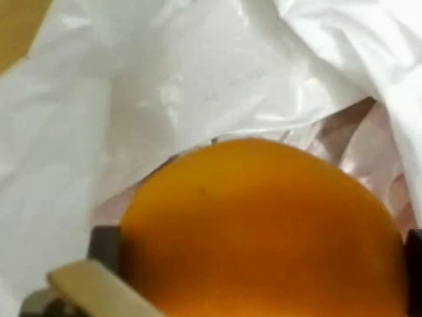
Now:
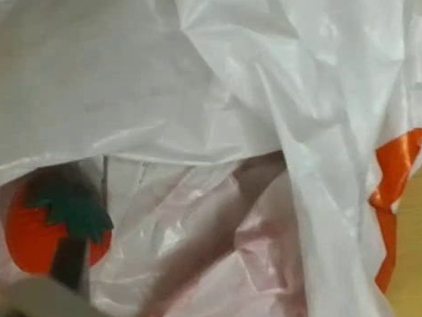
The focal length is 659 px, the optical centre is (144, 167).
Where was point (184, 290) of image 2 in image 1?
hidden
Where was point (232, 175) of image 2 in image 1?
[321, 132]
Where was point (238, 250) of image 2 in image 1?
hidden
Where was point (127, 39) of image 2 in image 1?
[222, 38]
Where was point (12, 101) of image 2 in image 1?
[145, 104]
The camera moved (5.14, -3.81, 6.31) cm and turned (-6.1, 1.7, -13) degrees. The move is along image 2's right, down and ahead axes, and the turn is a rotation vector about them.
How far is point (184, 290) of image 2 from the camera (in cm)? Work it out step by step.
Same point in image 1: hidden, so can't triangulate
Depth ≈ 30.6 cm
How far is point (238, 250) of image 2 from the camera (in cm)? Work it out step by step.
Same point in image 1: hidden, so can't triangulate
Depth ≈ 29.2 cm
